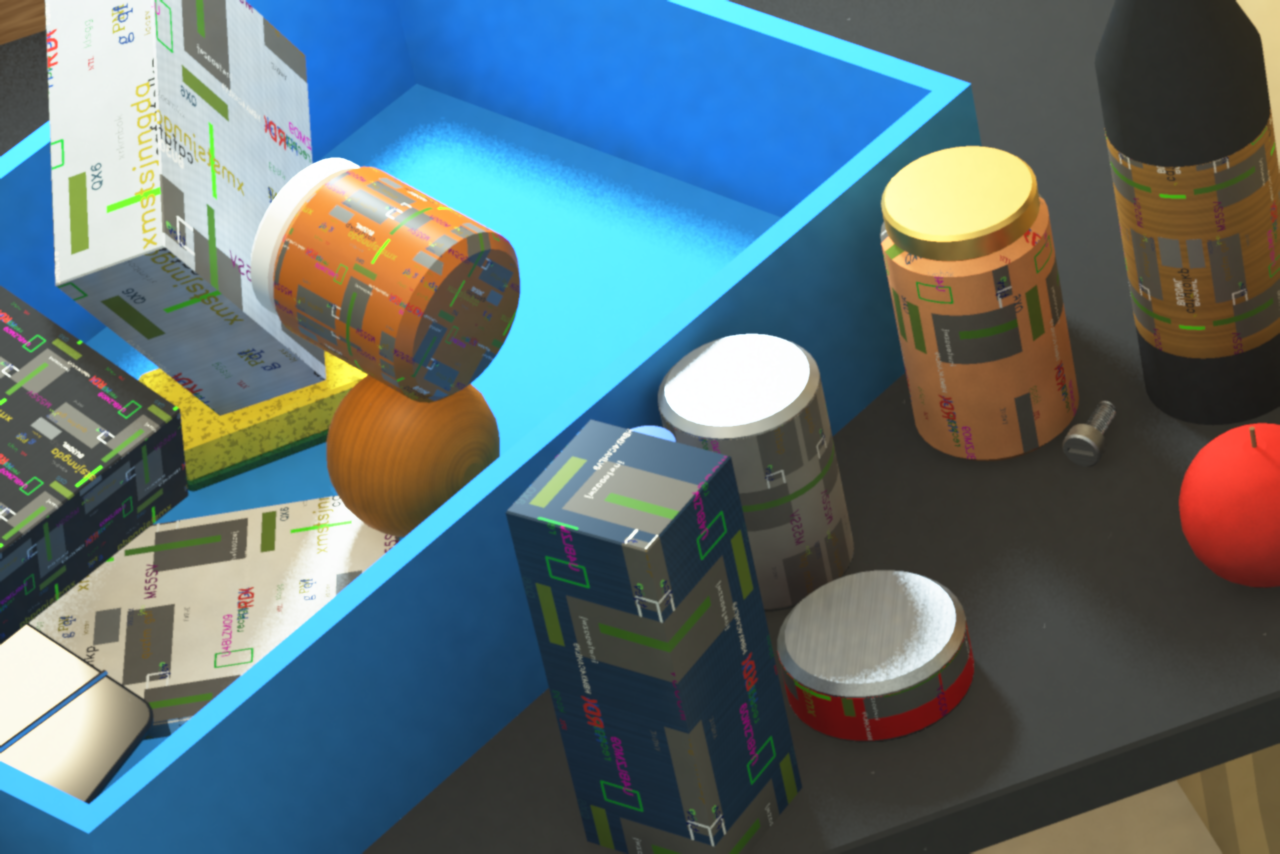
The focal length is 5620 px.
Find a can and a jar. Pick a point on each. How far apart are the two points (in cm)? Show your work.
Can: pixel (770, 453), depth ≈ 251.9 cm
Jar: pixel (978, 304), depth ≈ 257.2 cm
Gap in the image plane ≈ 11.8 cm
Depth gap = 257.2 − 251.9 = 5.3 cm
Distance = √(gap in the image plane² + depth gap²) = √(11.8² + 5.3²) = 12.9 cm
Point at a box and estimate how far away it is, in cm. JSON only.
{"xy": [177, 183], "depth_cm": 261.3}
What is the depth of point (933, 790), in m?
2.463
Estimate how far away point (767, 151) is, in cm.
278.8
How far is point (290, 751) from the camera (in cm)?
243.9
